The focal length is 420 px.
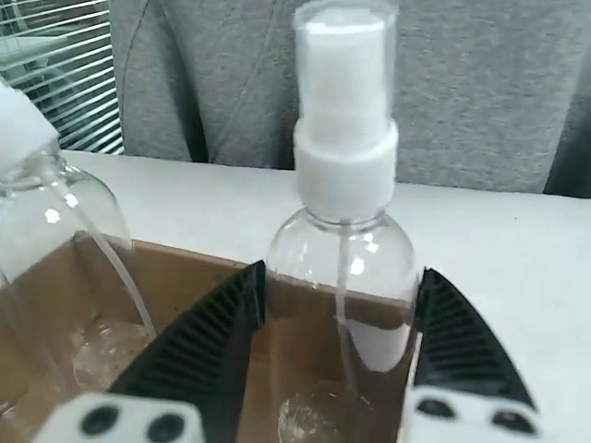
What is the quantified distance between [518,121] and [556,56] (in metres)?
0.051

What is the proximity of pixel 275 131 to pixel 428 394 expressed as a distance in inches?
14.59

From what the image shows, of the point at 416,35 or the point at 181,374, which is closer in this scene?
the point at 181,374

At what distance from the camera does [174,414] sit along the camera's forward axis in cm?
7.1

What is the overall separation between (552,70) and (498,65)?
4.0 cm

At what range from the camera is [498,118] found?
332 millimetres

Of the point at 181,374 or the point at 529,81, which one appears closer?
the point at 181,374

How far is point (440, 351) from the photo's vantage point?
0.092 m

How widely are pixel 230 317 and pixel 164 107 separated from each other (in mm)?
394

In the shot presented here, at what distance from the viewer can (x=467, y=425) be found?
0.229 feet

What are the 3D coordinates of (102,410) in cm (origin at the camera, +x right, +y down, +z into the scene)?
(-3.4, 3.2, 7.1)

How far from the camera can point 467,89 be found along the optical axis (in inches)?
12.75

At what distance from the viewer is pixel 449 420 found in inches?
2.77

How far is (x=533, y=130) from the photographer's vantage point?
13.22 inches

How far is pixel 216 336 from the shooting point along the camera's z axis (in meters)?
0.100

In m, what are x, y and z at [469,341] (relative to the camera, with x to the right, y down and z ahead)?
(0.038, 0.027, 0.094)

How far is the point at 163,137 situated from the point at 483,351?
440 millimetres

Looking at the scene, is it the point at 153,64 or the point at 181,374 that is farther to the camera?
the point at 153,64

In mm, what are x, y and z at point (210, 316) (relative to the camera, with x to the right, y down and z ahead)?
(-24, 24, 106)

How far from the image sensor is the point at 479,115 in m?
0.333
